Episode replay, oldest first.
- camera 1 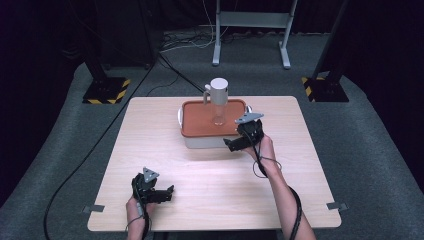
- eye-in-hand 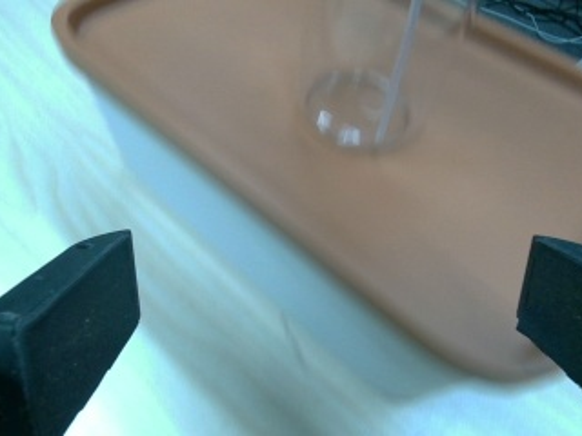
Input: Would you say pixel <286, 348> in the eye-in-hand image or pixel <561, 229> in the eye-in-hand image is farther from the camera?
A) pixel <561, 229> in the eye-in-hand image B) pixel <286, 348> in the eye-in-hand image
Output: B
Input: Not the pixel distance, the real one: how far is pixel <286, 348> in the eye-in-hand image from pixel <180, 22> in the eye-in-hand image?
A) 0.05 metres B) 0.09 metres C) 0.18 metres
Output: C
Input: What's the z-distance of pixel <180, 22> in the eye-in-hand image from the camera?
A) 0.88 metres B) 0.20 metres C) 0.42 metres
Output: B
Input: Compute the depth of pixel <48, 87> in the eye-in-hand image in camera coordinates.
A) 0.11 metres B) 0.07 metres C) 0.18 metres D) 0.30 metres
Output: D
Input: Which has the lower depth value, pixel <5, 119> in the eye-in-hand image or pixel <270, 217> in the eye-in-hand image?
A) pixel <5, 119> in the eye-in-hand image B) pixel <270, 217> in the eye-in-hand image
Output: B
